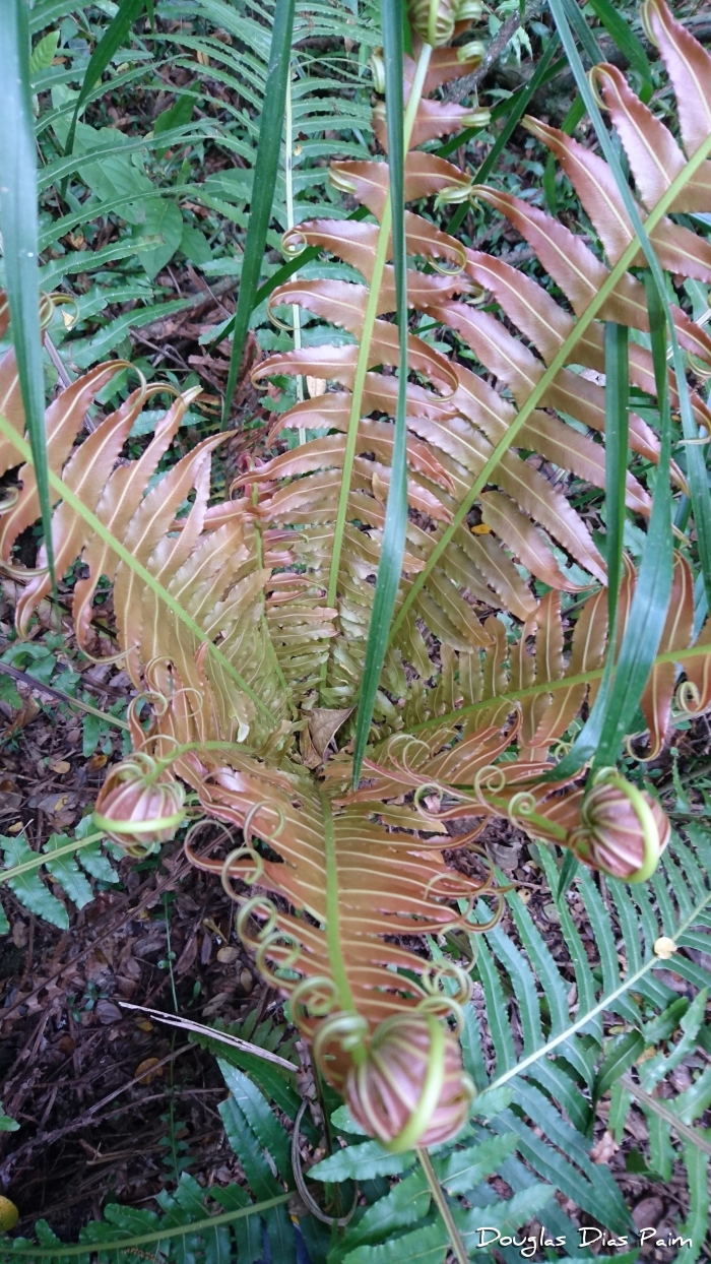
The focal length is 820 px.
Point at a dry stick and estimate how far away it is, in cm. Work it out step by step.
Pixel: (211, 1034)
Opposite edges: (119, 1001), (297, 1067)
Span in pixels = sqrt((297 - 119)**2 + (1067 - 1001)**2) = 190 px
Real span ~ 15.6 cm
Distance = focal length * real span / span in pixels = 820 * 15.6 / 190 = 67.3 cm
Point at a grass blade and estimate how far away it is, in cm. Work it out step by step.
Pixel: (650, 573)
Opposite edges: (612, 762), (650, 280)
Span in pixels = sqrt((650 - 612)**2 + (762 - 280)**2) = 483 px
Real span ~ 23.2 cm
Distance = focal length * real span / span in pixels = 820 * 23.2 / 483 = 39.4 cm
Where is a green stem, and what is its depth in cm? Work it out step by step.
Pixel: (367, 348)
Opposite edges: (321, 682), (427, 45)
Span in pixels = sqrt((427 - 321)**2 + (682 - 45)**2) = 646 px
Real span ~ 41.9 cm
Distance = focal length * real span / span in pixels = 820 * 41.9 / 646 = 53.2 cm
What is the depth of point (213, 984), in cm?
80.9
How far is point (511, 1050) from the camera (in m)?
0.609
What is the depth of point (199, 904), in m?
0.811
